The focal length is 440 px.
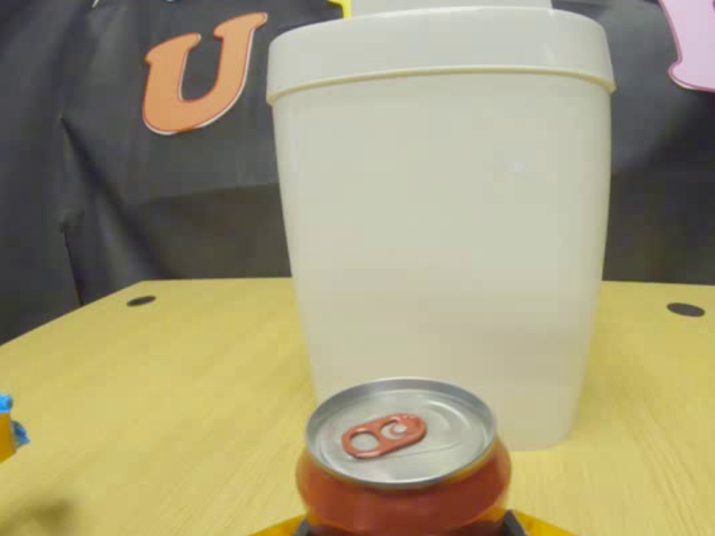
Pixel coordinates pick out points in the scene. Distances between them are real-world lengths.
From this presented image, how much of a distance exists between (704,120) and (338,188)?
63.6cm

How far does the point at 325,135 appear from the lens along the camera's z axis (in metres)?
0.231

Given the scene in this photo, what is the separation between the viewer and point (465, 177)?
21.3 centimetres

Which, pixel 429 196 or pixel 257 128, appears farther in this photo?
pixel 257 128

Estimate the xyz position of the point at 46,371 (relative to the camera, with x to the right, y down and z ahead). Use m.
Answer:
(-0.419, 0.128, 0.443)

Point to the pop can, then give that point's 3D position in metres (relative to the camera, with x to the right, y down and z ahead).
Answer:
(405, 512), at (0.011, 0.070, 0.092)

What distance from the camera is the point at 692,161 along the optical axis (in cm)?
50.6

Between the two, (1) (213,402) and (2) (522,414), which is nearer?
(2) (522,414)

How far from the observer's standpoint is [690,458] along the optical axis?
19.3 centimetres

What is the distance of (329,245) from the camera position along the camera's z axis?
251mm

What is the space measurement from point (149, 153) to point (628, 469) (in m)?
0.997

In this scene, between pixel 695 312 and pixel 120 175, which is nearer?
pixel 695 312

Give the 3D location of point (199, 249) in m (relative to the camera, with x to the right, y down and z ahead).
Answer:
(-0.326, -0.053, 0.850)

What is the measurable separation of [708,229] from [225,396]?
733 mm

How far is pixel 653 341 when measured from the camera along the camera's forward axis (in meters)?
0.378

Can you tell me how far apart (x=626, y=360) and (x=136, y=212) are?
96.5cm

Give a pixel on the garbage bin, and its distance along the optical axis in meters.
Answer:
(441, 242), 0.227 meters

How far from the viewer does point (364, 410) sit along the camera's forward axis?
0.421 feet

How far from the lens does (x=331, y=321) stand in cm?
26.5
